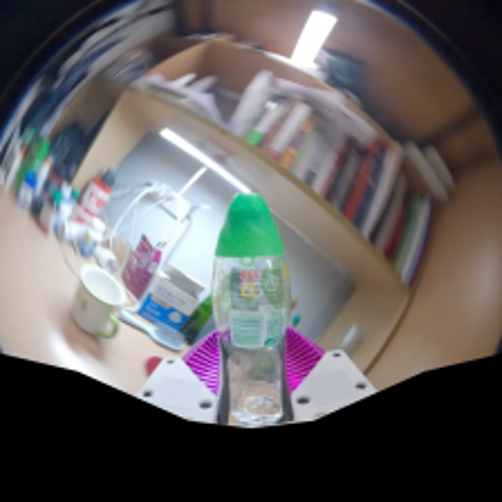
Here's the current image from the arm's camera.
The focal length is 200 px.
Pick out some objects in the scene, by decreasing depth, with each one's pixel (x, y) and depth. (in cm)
- green bottle: [202, 312]; 50.3 cm
- red bottle: [93, 200]; 45.2 cm
- book: [413, 207]; 43.7 cm
- book: [337, 142]; 41.7 cm
- book: [337, 193]; 40.8 cm
- book: [276, 108]; 40.7 cm
- book: [290, 104]; 39.8 cm
- book: [290, 155]; 39.2 cm
- book: [350, 207]; 39.0 cm
- book: [377, 166]; 38.9 cm
- book: [384, 231]; 38.8 cm
- book: [301, 113]; 38.5 cm
- book: [393, 157]; 37.6 cm
- white mug: [101, 317]; 23.2 cm

